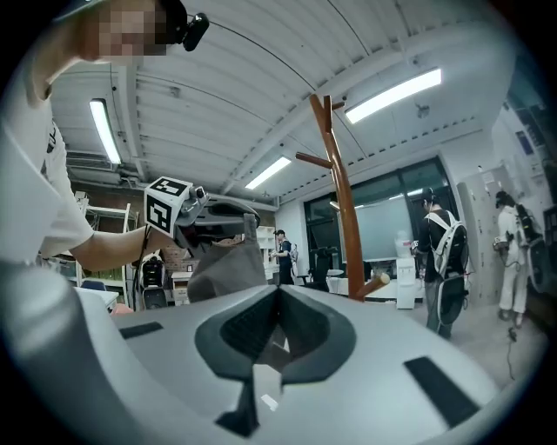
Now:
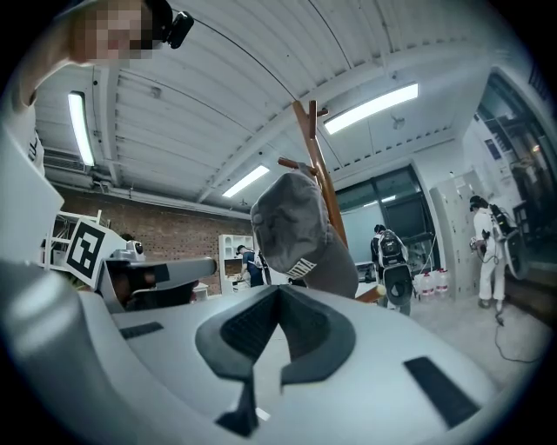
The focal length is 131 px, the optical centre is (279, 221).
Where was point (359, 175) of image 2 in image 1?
[383, 166]
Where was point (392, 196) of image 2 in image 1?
[419, 190]
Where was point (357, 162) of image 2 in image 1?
[382, 153]
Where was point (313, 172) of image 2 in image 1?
[329, 165]
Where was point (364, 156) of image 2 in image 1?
[389, 145]
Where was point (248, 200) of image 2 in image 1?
[270, 191]
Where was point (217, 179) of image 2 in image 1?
[239, 171]
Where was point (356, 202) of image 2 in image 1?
[381, 195]
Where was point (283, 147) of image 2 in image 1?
[304, 138]
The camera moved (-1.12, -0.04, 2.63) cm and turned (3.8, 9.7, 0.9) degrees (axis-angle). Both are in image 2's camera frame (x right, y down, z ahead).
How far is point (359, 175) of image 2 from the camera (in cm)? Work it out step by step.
Match in image 1: (383, 166)
Lens distortion: too large to triangulate
Depth by eye: about 237.8 cm
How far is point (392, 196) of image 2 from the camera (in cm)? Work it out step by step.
Match in image 1: (419, 190)
Lens distortion: too large to triangulate
Depth by eye: about 220.3 cm
